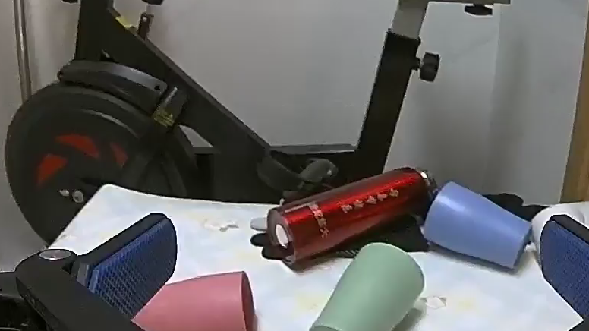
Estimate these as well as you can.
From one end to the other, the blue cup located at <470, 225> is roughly 10.7 cm.
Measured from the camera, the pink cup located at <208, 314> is 41.8 cm away.
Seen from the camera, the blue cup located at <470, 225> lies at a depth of 57.0 cm.
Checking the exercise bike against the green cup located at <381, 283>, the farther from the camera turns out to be the exercise bike.
